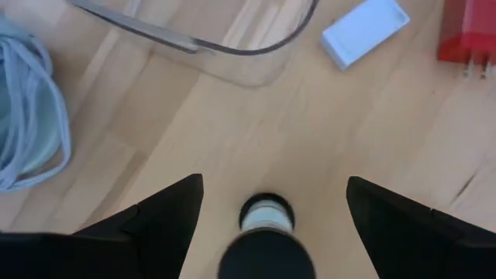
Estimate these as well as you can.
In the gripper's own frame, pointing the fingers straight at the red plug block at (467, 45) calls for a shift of 5.9 inches to the right and 2.4 inches up.
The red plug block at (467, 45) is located 7.5 inches from the end effector's fingertips.
